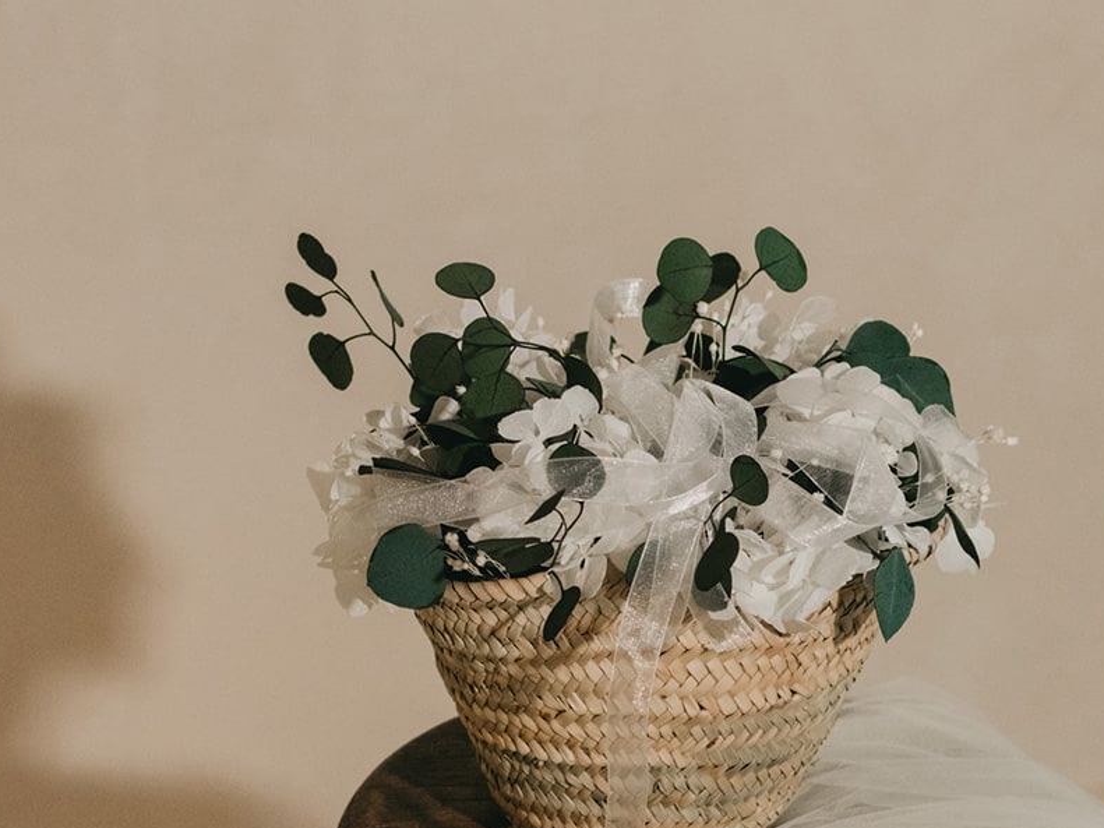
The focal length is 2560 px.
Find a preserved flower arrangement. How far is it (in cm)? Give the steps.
Pixel: (651, 444)
Edge pixels: (313, 471), (981, 471)
Apparent size = 981 - 313 = 668 px
True size ≈ 26.9 cm
Distance from the camera = focal length * true size / apparent size = 2560 * 26.9 / 668 = 103.1 cm
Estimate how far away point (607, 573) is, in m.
1.05
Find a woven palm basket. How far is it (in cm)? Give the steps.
Pixel: (694, 716)
Edge pixels: (455, 703), (831, 726)
Apparent size = sqrt((831 - 455)^2 + (726 - 703)^2) = 377 px
True size ≈ 15.8 cm
Distance from the camera = focal length * true size / apparent size = 2560 * 15.8 / 377 = 107.3 cm
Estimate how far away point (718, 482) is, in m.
1.02
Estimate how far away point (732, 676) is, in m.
1.05
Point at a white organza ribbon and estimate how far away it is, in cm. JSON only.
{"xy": [655, 598], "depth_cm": 102.0}
